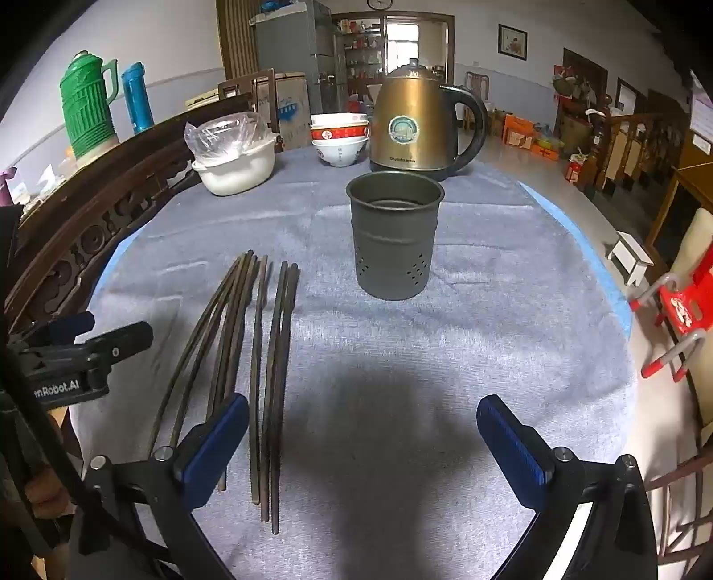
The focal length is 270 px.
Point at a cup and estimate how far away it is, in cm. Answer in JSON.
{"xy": [404, 220], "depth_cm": 19.4}
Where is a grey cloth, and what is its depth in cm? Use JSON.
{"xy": [392, 486], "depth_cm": 15.7}
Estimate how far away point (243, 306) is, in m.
0.258
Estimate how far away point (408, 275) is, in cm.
23.9
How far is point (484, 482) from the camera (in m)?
0.151
